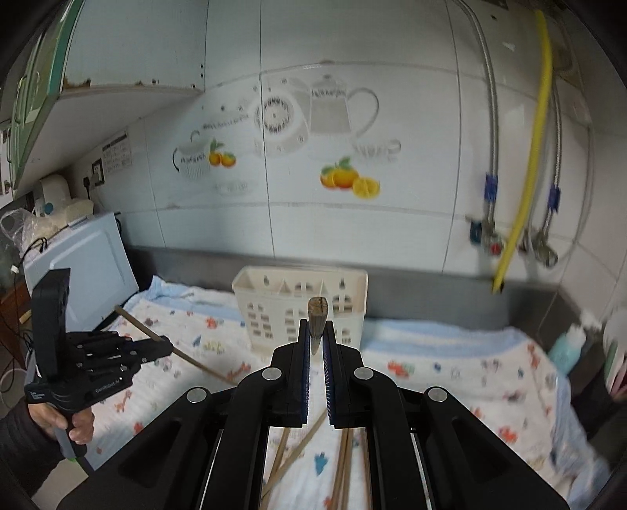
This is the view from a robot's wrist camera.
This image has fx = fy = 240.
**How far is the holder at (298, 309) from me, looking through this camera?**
It's about 0.329 m away.

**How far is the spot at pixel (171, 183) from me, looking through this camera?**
It's about 0.466 m away.

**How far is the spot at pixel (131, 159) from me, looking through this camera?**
It's about 0.458 m away.

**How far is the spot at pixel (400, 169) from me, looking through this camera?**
It's about 0.346 m away.

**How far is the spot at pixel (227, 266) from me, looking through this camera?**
It's about 0.498 m away.

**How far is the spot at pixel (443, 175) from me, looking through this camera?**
It's about 0.328 m away.

